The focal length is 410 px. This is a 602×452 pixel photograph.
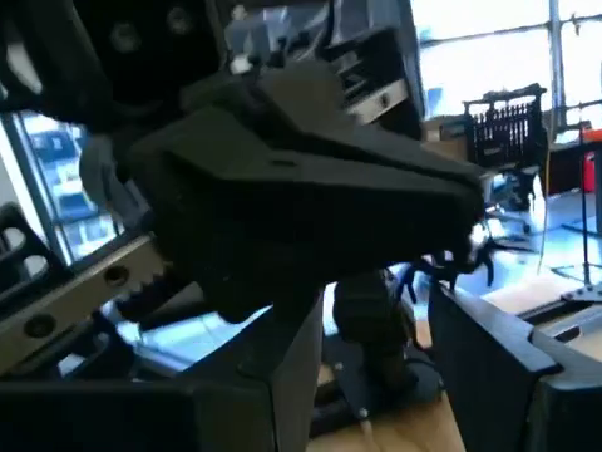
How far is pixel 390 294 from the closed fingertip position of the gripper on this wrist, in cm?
36.6

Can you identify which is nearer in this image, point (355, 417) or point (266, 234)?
point (266, 234)

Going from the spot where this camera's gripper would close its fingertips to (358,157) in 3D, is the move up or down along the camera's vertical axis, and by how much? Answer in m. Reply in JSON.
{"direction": "up", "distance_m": 0.035}

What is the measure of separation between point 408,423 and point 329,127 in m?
0.46

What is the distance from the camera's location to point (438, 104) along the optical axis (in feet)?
12.23

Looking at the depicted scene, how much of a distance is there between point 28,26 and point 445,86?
4043 mm

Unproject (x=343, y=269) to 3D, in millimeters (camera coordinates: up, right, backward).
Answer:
(-11, 11, -101)

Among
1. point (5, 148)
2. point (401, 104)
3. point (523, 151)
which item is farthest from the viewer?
point (5, 148)

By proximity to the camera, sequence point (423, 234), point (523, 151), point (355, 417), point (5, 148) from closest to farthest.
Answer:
point (423, 234) → point (355, 417) → point (523, 151) → point (5, 148)

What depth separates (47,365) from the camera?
0.11 metres

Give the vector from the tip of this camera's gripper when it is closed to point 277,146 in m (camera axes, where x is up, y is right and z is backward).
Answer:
(0.042, -0.028, -0.013)

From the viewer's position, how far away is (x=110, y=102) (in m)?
0.13

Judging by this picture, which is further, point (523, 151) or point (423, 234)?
point (523, 151)

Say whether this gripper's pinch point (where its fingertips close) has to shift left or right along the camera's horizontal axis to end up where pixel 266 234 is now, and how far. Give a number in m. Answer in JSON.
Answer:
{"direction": "left", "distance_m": 0.030}

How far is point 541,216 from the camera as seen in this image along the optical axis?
3.23 metres

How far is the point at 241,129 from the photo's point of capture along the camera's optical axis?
11.2 centimetres

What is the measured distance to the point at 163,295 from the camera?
12.9cm

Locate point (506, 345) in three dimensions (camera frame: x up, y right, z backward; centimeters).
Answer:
(-2.0, 3.5, -6.5)

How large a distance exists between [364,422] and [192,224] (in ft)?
1.48

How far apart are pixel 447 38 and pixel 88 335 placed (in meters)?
4.11

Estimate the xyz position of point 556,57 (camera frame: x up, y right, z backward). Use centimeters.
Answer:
(165.2, 249.3, -371.2)

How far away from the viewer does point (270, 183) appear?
97mm

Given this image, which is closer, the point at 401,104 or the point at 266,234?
the point at 266,234

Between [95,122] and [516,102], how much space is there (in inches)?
93.77

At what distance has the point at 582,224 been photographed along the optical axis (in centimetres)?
310.5

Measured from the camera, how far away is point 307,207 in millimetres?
96

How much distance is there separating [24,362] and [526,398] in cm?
11.2
